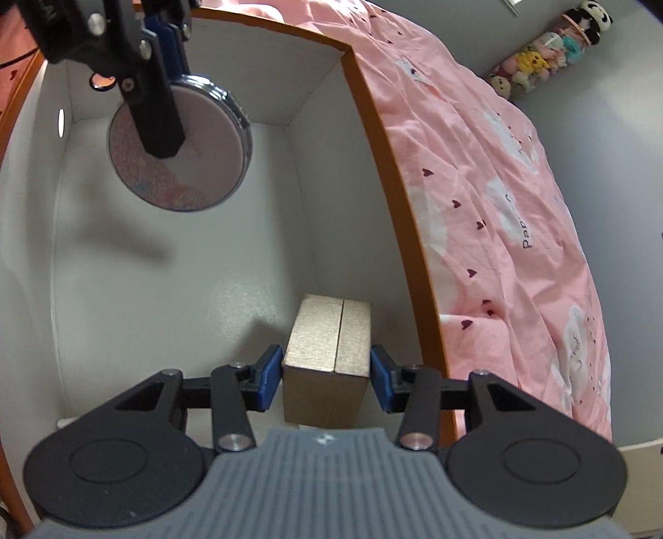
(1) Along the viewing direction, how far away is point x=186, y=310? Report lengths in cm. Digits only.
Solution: 20.2
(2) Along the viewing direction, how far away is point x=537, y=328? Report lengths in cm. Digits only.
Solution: 42.6
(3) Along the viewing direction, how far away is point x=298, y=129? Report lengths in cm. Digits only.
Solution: 27.0
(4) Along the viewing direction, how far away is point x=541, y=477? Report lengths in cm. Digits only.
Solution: 3.7
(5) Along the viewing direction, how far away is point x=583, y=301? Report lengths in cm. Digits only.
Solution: 51.2
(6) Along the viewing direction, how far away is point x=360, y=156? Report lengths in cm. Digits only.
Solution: 20.3
